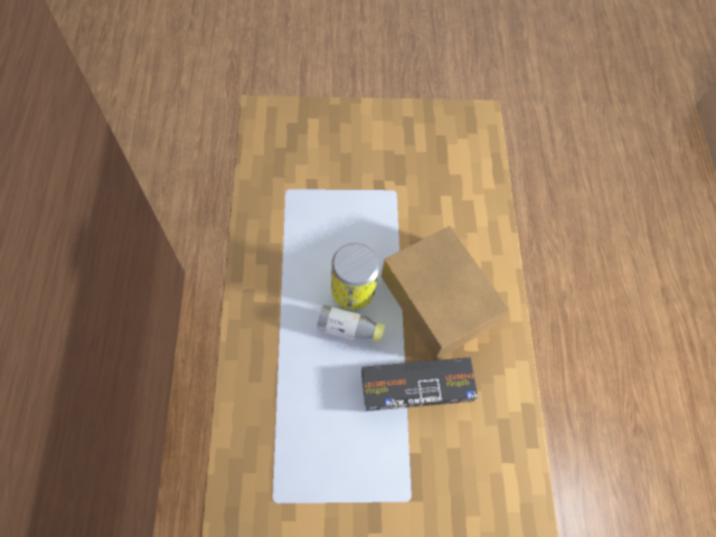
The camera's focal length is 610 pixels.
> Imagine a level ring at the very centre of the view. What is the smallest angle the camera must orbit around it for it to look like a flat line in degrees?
~65 degrees
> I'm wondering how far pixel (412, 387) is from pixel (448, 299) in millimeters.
~149 millimetres
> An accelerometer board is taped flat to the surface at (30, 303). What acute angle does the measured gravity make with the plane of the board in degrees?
~0 degrees
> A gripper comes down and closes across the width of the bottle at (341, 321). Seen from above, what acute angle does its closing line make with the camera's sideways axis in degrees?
~80 degrees
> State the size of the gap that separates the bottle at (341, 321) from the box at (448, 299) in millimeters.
~45 millimetres
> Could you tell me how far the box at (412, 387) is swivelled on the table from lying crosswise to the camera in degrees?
~6 degrees
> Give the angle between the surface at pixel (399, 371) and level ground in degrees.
~0 degrees
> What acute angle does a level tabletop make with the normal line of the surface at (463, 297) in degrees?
~90 degrees
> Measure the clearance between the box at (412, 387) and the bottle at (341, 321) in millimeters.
~39 millimetres
